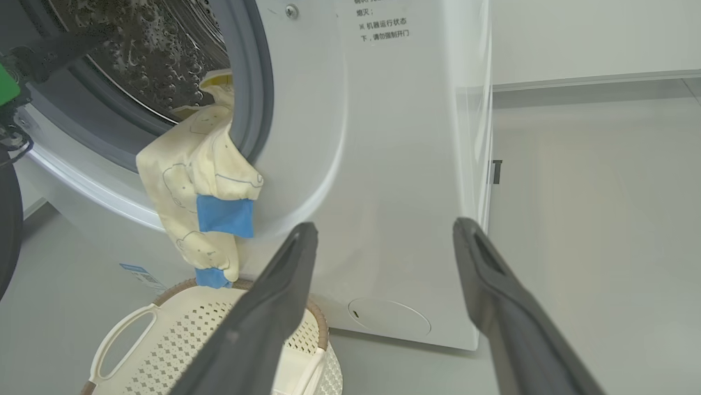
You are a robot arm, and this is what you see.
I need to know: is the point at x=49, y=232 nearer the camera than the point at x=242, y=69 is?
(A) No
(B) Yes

A

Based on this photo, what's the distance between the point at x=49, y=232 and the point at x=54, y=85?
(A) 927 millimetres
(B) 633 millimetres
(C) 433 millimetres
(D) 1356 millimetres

A

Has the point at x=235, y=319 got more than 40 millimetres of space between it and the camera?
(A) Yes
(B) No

A

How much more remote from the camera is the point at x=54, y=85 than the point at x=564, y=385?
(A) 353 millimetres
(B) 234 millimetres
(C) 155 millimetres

A

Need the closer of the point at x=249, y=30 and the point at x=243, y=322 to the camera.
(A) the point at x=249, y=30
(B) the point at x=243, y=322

B

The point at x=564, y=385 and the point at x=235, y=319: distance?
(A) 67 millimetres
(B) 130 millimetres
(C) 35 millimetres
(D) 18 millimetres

A

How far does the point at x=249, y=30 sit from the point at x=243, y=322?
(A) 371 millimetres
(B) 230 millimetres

B

